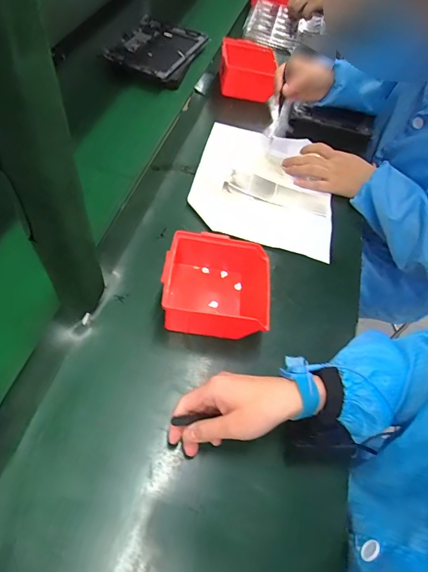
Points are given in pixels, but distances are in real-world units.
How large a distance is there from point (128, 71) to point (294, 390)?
0.755 m

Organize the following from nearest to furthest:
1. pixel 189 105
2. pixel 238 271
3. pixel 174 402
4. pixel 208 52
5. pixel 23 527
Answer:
pixel 23 527 < pixel 174 402 < pixel 238 271 < pixel 189 105 < pixel 208 52

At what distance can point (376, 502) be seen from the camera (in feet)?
1.249

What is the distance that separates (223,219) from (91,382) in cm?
35.0

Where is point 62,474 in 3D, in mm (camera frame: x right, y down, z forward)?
(-153, 189, 379)

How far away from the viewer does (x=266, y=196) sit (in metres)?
0.660

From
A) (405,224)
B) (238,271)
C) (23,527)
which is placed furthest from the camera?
(405,224)

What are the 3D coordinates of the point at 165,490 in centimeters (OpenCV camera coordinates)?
(-5.0, 21.1, 38.9)

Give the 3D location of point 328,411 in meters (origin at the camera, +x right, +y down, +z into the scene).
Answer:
(0.118, 0.130, 0.390)

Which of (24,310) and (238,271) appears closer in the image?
(24,310)

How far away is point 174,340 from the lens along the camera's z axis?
1.594ft

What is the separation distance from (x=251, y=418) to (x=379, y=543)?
153mm

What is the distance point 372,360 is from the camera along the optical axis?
0.411m

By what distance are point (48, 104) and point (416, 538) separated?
455 millimetres

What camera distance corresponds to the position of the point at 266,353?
19.87 inches

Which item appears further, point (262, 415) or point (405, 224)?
point (405, 224)

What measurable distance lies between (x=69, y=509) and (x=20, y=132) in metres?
0.340

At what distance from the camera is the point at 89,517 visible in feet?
1.197

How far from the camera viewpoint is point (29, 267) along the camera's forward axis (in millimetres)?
481

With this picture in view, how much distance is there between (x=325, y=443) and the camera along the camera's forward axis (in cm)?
39.4

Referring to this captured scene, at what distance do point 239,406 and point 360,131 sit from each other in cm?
69.9

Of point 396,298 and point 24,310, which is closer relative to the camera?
point 24,310

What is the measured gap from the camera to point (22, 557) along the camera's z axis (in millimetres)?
341
